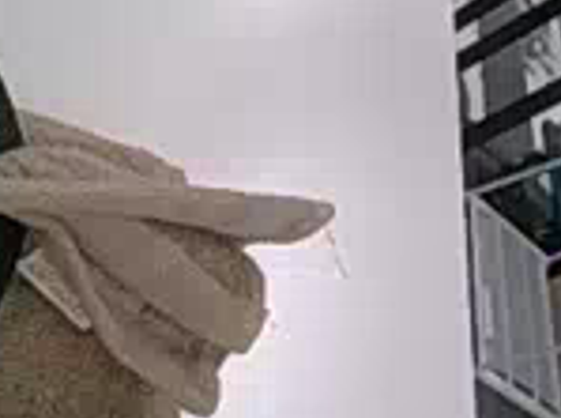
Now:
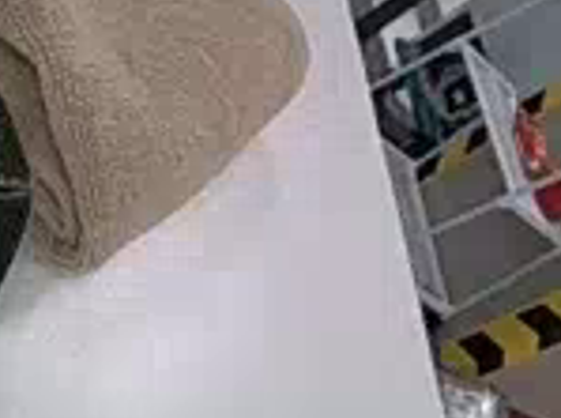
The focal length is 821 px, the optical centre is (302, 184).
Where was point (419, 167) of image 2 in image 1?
[551, 263]
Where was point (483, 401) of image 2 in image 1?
out of view
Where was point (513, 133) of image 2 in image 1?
out of view
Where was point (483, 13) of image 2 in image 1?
out of view
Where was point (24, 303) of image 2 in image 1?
out of view
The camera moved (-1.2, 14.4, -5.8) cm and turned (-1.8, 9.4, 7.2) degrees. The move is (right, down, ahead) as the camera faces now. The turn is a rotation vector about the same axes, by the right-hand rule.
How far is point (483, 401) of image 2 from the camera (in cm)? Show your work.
Match in image 1: out of view, so can't triangulate
Estimated depth ≈ 201.1 cm
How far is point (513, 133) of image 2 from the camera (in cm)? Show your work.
Match in image 1: out of view, so can't triangulate
Estimated depth ≈ 209.7 cm
